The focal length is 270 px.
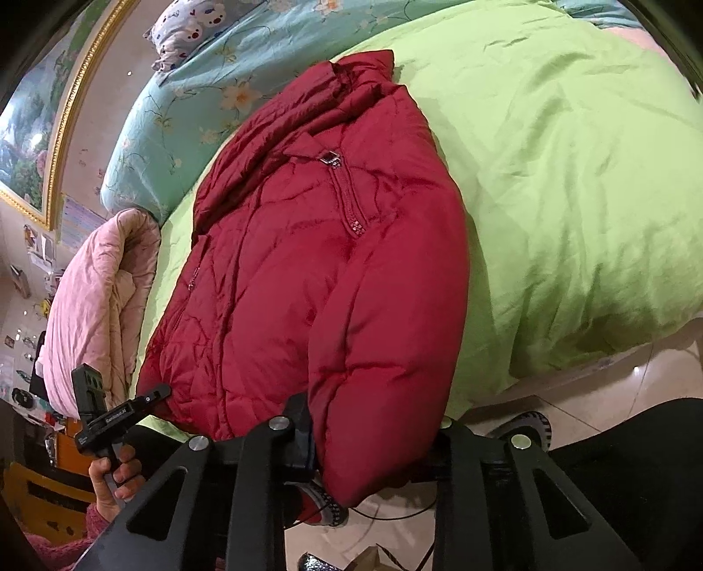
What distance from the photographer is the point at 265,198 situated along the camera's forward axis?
29.9cm

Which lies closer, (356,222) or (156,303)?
(356,222)

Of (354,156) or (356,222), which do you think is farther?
(354,156)

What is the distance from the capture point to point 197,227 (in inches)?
16.66

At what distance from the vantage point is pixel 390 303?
0.281 feet

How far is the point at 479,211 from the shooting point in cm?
13.0

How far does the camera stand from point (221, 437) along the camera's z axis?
201 mm

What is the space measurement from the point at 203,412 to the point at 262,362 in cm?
17.0

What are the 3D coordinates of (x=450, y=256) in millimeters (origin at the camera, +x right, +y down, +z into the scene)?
(34, -16, 92)

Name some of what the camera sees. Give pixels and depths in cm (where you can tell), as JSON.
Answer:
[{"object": "turquoise floral duvet", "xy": [184, 110], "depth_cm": 47.7}, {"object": "patterned pillow", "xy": [184, 31]}, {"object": "folded pink quilt", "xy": [92, 307]}]

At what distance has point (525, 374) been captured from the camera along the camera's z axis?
0.466ft

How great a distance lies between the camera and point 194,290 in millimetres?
372

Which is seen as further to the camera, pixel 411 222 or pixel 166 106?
pixel 166 106

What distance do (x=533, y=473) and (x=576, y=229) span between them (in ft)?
0.362

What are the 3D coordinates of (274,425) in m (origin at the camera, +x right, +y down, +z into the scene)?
(-0.026, 0.040, 0.078)

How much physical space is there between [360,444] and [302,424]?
22 mm

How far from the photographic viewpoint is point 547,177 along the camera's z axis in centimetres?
11.5

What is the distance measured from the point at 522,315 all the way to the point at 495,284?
21mm
